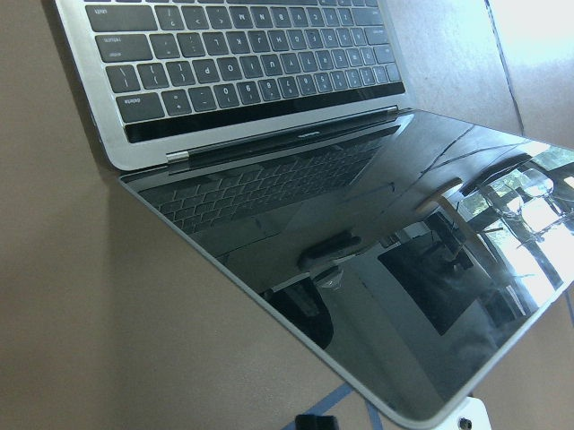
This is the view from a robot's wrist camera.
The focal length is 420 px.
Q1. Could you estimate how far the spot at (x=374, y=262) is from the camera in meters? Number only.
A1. 0.167

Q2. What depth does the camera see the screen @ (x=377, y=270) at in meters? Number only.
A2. 0.162

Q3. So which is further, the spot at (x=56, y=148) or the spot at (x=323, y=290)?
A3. spot at (x=56, y=148)

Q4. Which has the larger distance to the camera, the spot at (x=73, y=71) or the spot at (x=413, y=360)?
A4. spot at (x=73, y=71)

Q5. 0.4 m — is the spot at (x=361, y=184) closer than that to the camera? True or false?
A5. true

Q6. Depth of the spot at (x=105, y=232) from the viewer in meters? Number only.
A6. 0.240

